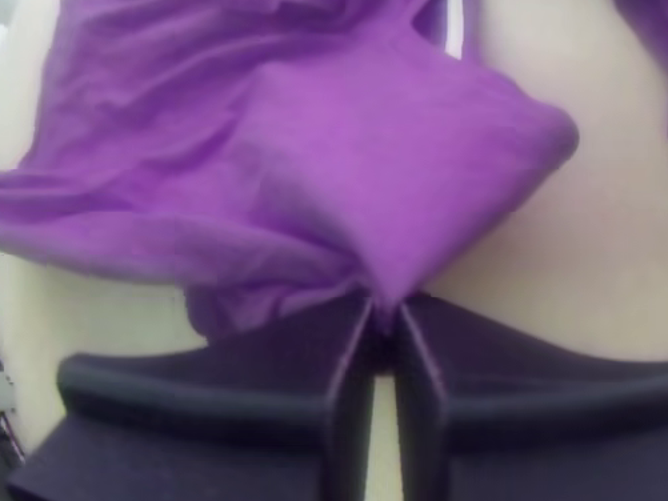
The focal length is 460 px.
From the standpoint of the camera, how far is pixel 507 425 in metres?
0.039

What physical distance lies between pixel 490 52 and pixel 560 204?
0.094 metres

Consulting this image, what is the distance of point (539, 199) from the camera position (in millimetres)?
211

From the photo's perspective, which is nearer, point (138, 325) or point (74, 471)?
point (74, 471)

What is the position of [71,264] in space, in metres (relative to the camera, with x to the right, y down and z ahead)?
(-0.168, 0.015, 0.259)

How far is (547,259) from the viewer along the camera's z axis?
20.8cm

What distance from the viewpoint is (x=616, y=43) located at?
0.625 ft

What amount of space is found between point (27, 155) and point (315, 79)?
0.402 metres

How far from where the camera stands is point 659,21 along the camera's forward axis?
16.2cm

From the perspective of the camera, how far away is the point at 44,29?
20.22 inches

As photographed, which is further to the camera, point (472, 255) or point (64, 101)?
point (64, 101)

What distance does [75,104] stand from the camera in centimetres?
38.4

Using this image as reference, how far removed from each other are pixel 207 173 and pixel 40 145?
0.282m

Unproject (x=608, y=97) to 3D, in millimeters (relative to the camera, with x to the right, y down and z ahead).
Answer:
(140, -74, 194)

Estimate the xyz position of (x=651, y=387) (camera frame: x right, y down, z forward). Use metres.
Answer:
(0.031, 0.015, 0.037)

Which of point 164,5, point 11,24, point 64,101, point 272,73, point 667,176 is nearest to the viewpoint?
point 667,176

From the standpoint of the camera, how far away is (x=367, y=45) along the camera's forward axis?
238 millimetres

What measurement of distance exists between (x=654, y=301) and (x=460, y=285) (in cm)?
10.0

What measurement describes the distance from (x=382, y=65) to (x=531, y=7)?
3.73 inches

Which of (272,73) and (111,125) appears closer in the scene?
(272,73)

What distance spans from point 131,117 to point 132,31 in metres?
0.097

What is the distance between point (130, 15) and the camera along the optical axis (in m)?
0.358

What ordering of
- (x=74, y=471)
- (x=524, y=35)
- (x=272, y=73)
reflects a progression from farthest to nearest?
(x=272, y=73) → (x=524, y=35) → (x=74, y=471)
